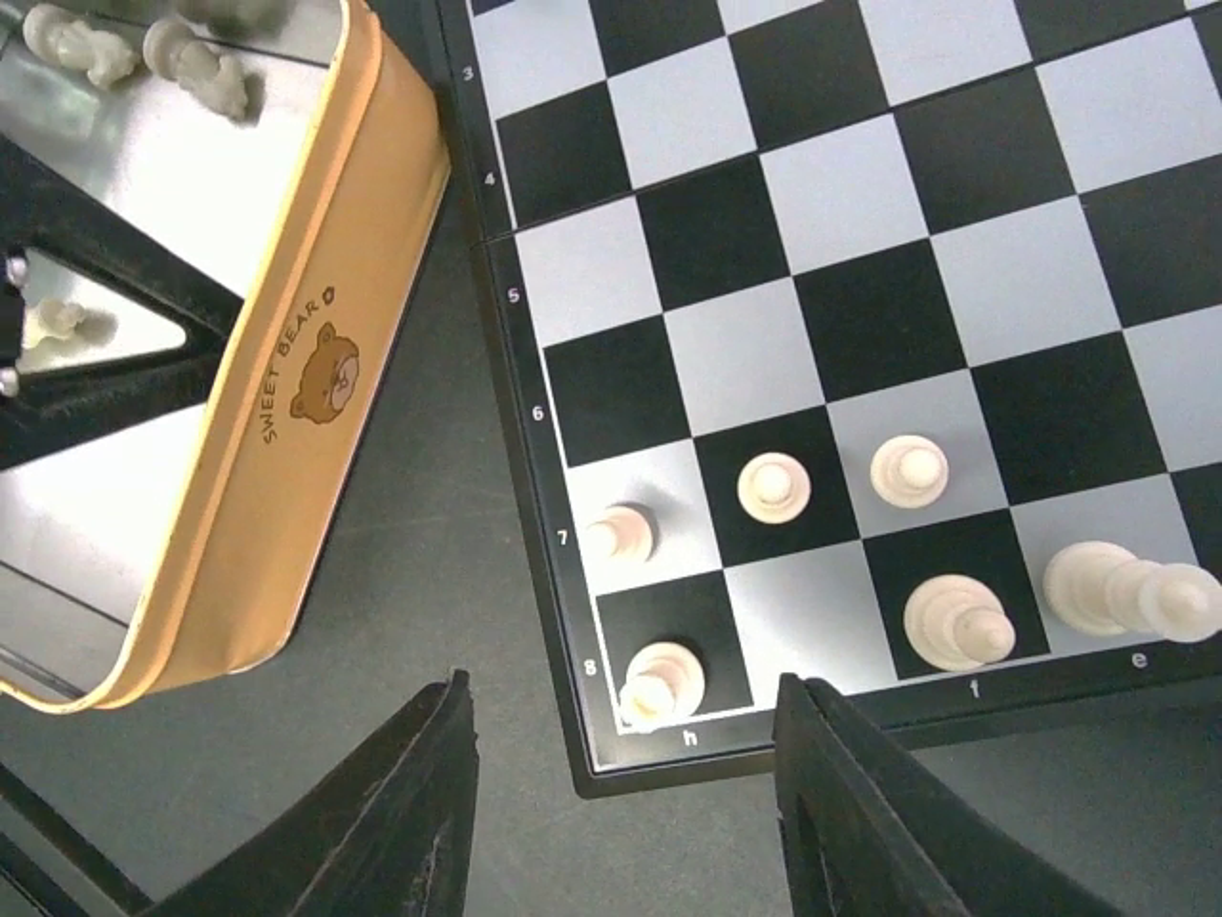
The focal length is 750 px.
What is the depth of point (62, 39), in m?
0.234
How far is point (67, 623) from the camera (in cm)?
22.0
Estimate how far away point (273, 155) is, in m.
0.231
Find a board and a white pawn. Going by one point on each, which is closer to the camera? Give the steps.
Board: pixel (808, 230), depth ~ 17.6 cm
White pawn: pixel (180, 58), depth ~ 21.0 cm
Compare the depths: 17.6 < 21.0
Closer: board
